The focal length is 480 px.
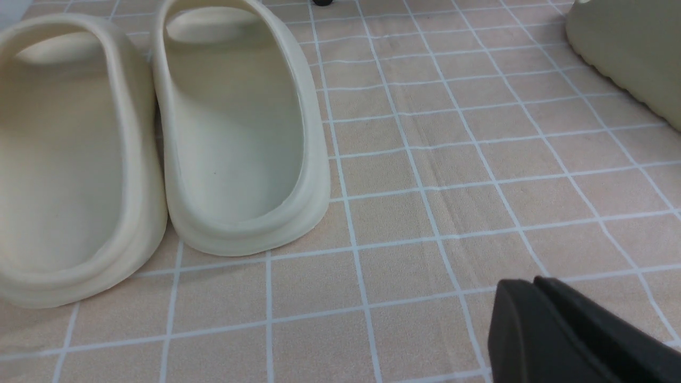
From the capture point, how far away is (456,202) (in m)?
0.291

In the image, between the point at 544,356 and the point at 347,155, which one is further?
the point at 347,155

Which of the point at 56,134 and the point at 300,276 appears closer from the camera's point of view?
the point at 300,276

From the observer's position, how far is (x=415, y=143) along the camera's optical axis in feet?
1.084

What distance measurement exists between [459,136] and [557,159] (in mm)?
65

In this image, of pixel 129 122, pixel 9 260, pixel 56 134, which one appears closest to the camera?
pixel 9 260

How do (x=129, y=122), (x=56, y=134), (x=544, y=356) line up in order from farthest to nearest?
(x=56, y=134) > (x=129, y=122) > (x=544, y=356)

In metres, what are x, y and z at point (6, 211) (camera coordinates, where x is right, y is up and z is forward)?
(-0.182, -0.008, 0.261)

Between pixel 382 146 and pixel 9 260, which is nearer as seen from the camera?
pixel 9 260

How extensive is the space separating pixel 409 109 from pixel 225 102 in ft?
0.436

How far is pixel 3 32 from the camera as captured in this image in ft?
0.928

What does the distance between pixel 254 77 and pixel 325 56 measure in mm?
80

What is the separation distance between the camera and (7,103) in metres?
0.306

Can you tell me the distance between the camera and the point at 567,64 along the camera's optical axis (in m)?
0.397

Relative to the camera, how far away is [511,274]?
25.4 cm

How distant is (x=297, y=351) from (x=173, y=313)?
2.62 inches

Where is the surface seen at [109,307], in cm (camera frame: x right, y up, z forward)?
(-11.8, -5.5, 24.4)

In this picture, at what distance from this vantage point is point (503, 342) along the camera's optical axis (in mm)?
108

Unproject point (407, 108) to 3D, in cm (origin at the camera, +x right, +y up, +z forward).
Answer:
(4.8, 6.7, 35.9)

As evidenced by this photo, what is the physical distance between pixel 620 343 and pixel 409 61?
0.343 meters

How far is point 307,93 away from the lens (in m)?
0.309

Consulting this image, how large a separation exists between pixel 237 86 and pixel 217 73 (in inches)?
0.91

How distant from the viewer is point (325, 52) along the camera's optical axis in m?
0.416
